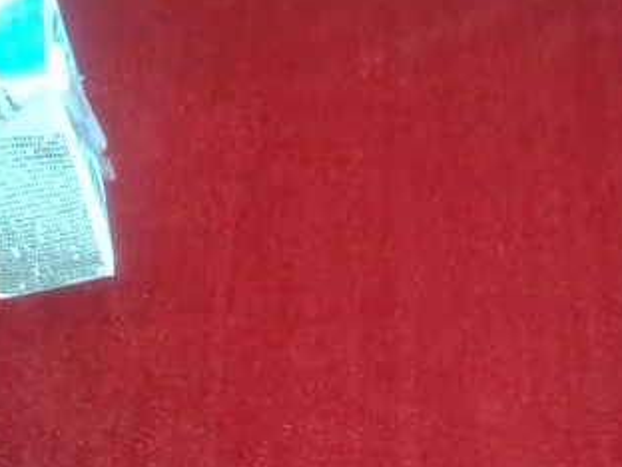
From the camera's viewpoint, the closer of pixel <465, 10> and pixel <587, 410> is pixel <587, 410>.
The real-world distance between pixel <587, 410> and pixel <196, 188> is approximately 15.9 cm.
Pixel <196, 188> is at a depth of 44.6 cm.
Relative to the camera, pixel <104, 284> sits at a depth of 42.3 cm.
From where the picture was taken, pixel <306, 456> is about 38.5 cm away.
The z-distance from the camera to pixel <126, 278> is 42.4 cm.
